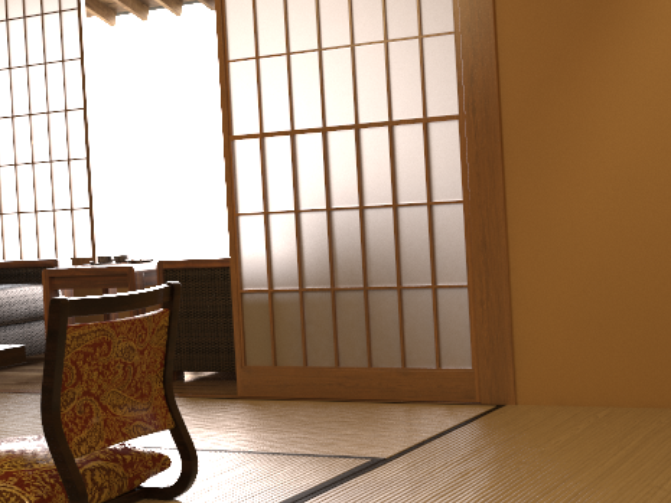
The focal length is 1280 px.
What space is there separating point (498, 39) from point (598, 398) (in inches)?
49.2

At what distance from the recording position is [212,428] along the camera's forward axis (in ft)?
13.8

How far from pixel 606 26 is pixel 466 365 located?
3028mm

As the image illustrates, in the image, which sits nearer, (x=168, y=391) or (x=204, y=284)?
(x=168, y=391)

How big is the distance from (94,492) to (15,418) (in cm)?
179

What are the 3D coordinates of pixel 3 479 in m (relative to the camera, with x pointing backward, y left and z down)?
(-2.86, 0.75, 0.52)

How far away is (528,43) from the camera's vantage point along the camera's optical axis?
4335mm

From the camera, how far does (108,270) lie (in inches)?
229

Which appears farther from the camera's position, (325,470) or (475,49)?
(475,49)

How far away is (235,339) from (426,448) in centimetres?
140

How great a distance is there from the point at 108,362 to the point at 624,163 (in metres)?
2.03

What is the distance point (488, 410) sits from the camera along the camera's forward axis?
4.35m

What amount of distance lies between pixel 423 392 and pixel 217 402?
2.61ft

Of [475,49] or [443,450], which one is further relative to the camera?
[475,49]

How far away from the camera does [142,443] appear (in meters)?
4.01

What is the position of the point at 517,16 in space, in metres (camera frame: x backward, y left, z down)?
(-4.35, -0.61, -0.79)

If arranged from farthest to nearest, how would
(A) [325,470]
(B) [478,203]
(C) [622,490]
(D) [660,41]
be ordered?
(B) [478,203]
(D) [660,41]
(A) [325,470]
(C) [622,490]

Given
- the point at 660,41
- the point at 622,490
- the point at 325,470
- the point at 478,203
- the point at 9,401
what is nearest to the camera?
the point at 622,490

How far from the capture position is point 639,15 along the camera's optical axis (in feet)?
13.7

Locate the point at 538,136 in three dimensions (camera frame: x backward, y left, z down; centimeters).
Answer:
(-434, -68, -39)

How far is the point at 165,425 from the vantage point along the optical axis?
3111 mm

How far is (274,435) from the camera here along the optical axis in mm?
4040

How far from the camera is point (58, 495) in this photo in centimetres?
286
